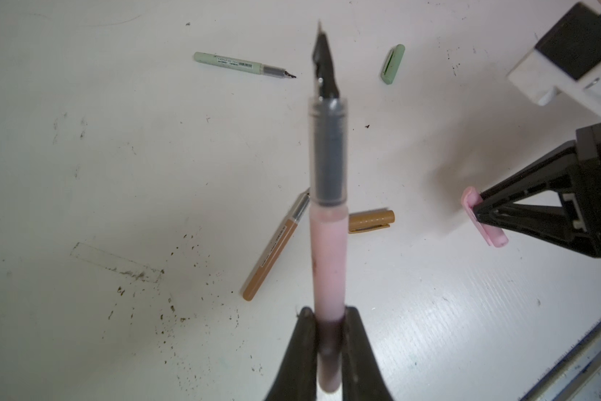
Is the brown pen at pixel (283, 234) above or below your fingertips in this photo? Above
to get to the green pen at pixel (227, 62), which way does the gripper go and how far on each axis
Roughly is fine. Left: 5 inches / up: 3 inches / forward: 10 inches
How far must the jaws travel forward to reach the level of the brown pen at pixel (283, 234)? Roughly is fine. 5 inches
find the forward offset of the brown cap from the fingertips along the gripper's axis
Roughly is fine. 6 inches
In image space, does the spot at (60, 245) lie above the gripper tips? Yes
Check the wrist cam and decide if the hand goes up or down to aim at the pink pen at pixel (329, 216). Up
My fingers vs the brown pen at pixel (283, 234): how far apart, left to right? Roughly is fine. Left: 2 inches
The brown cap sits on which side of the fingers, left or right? Right
